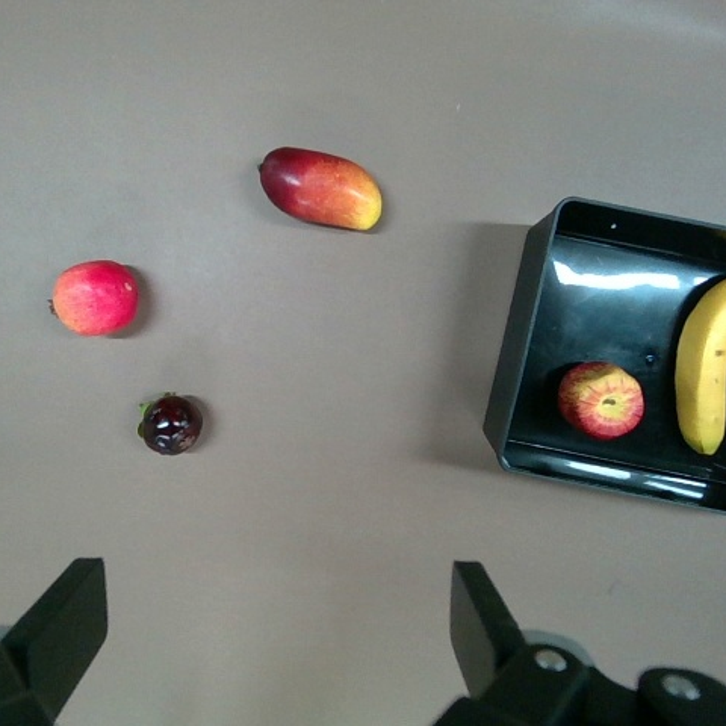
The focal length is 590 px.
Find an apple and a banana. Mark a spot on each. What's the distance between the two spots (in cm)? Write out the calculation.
Apple: pixel (601, 403), depth ≈ 54.2 cm
Banana: pixel (713, 365), depth ≈ 55.7 cm
Offset across the image ≈ 12.1 cm
Depth offset = 55.7 - 54.2 = 1.5 cm
Distance = √(offset across the image² + depth offset²) = √(12.1² + 1.5²) = 12.2 cm
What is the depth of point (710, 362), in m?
0.56
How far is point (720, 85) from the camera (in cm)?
56.6
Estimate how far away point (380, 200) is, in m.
0.56
